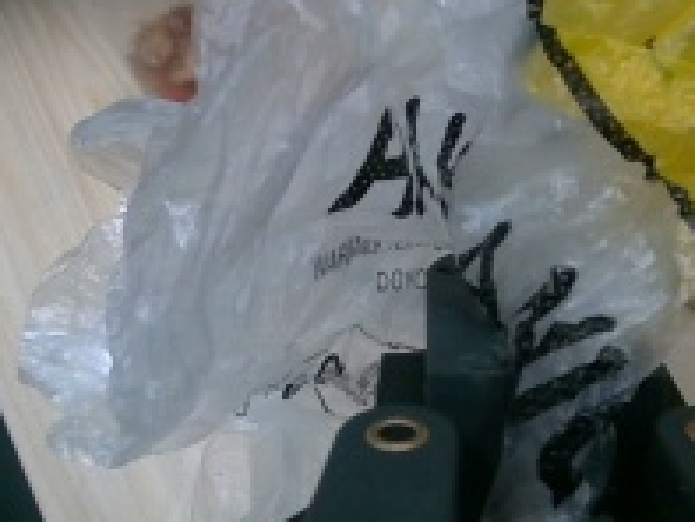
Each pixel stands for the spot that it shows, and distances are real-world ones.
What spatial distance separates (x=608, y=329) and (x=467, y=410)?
0.017 meters

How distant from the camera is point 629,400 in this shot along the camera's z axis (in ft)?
0.260

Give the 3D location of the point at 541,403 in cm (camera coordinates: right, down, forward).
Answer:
(2.1, 1.5, 8.0)

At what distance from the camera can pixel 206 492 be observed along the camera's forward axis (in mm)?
209

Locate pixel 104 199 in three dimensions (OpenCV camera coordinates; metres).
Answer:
(-0.080, -0.021, 0.268)

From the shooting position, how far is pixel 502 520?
8.2 centimetres

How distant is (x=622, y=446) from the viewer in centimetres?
7.9

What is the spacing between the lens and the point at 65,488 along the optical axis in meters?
0.221

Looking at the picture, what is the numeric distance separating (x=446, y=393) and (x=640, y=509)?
0.023 meters

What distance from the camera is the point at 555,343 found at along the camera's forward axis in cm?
8.0

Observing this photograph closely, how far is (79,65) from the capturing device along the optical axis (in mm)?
302

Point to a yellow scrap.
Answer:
(668, 51)

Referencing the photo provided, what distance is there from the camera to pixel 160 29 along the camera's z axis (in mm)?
260
